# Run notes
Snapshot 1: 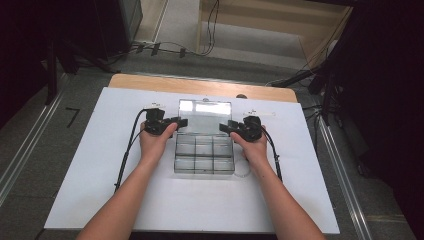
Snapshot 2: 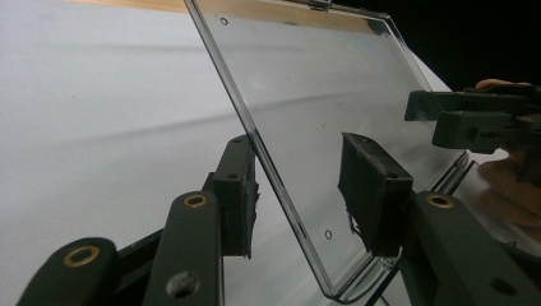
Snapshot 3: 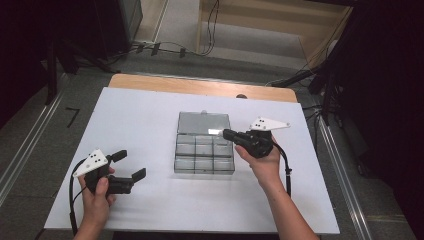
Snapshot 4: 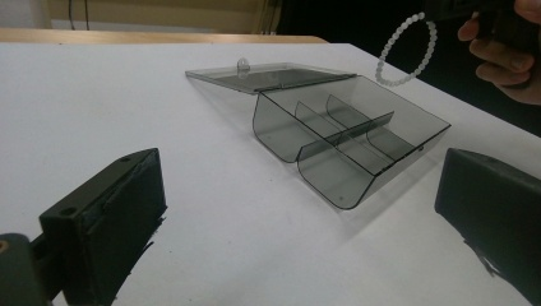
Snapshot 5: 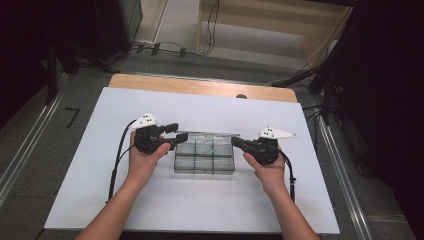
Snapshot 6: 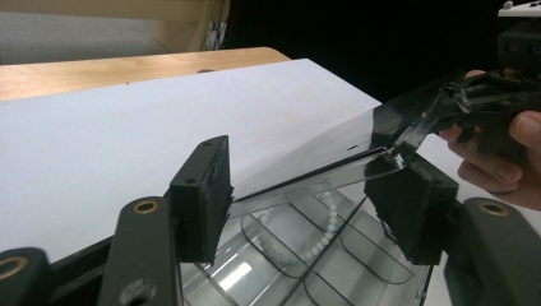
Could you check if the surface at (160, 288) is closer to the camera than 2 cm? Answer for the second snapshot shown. no
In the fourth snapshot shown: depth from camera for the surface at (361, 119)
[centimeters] approximately 36.0 cm
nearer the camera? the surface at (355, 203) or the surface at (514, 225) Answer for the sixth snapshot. the surface at (514, 225)
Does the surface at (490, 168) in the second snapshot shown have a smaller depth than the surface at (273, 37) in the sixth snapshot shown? yes
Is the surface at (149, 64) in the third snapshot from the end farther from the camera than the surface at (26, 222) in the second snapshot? yes
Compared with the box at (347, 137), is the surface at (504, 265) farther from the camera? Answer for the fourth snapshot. no
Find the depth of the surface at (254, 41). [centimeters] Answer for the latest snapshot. approximately 138.5 cm
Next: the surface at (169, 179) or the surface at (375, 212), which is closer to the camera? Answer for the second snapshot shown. the surface at (375, 212)
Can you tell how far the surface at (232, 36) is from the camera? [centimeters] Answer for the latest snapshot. approximately 148.6 cm
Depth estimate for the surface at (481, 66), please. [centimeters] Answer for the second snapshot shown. approximately 80.4 cm
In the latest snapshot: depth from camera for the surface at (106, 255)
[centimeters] approximately 6.6 cm
